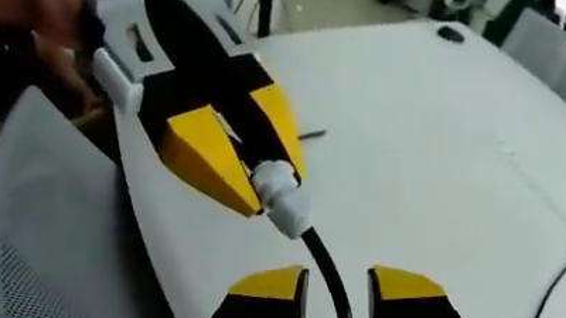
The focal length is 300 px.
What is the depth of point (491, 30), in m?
2.221
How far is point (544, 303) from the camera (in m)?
0.284
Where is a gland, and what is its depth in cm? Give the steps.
Location: (280, 191)
Edges: (271, 162), (297, 238)
Size in pixels = √((297 − 271)² + (238 − 162)²) = 80 px
Real size ≈ 3.1 cm
Distance = focal length × real size ÷ size in pixels = 300 × 3.1 ÷ 80 = 11.6 cm
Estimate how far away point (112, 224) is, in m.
0.263
